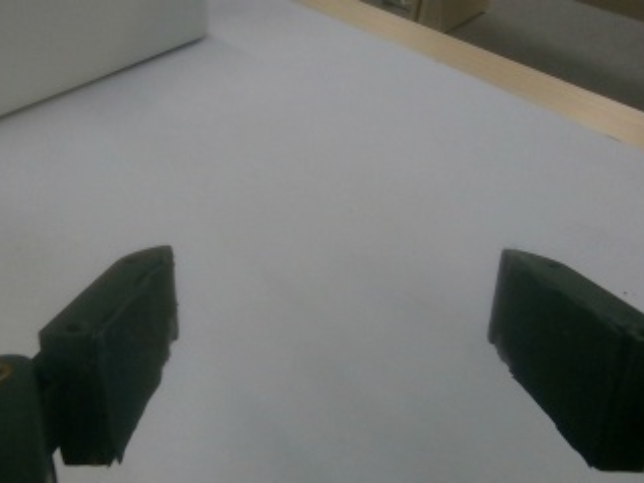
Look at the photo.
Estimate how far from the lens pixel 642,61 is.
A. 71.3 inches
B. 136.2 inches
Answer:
A.
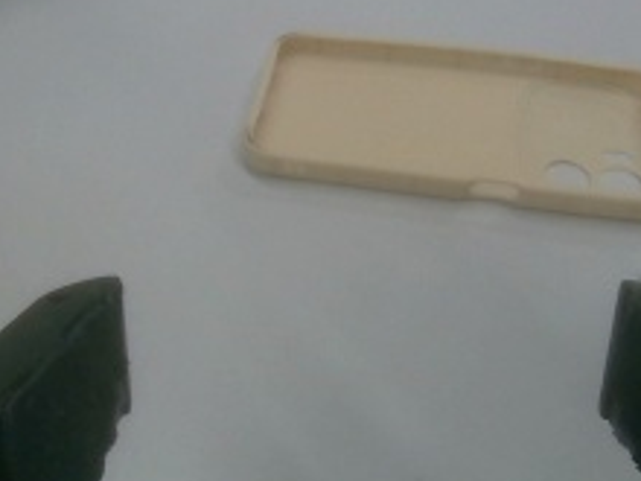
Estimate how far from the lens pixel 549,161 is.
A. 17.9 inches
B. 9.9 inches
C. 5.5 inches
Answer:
B.
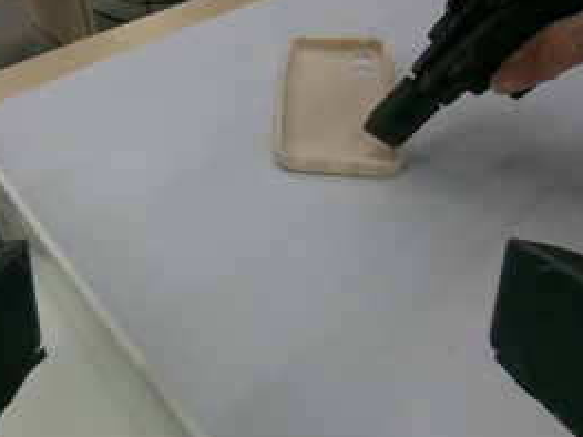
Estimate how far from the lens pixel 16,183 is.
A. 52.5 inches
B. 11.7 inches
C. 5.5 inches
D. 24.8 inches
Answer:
B.
